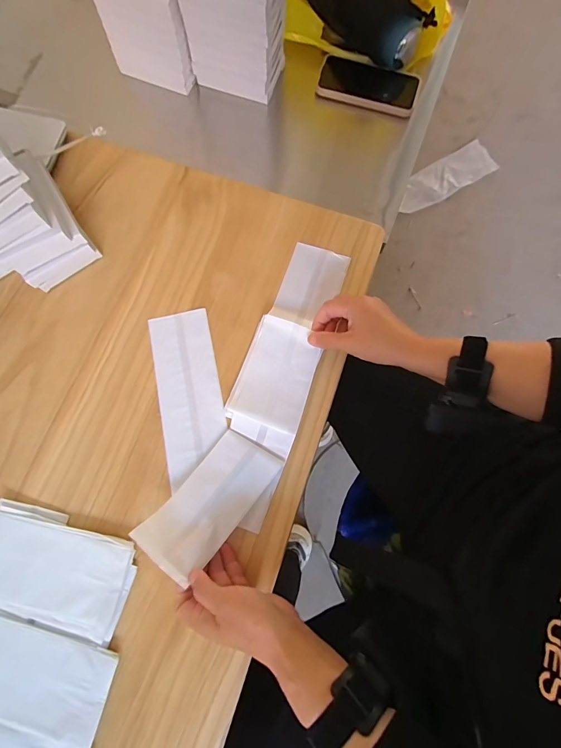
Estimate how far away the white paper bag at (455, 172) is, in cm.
110.4
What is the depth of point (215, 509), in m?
0.372
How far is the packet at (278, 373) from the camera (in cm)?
41.5
